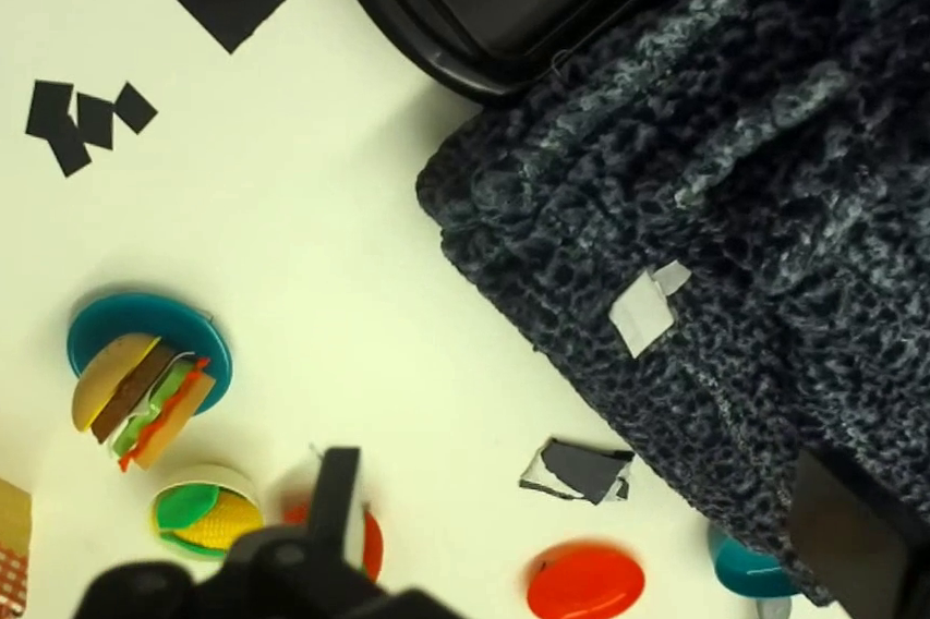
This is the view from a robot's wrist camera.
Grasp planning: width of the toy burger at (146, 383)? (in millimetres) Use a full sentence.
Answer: From the image, the width of the toy burger at (146, 383) is estimated at 69 mm.
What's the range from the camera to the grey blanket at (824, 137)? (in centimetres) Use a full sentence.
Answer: The estimated depth of the grey blanket at (824, 137) from the camera is 32.9 cm.
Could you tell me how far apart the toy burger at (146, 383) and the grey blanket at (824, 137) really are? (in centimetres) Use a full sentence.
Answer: The toy burger at (146, 383) and the grey blanket at (824, 137) sit about 38.1 cm from each other.
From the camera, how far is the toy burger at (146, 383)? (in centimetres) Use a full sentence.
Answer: The toy burger at (146, 383) is at a depth of 48.6 cm.
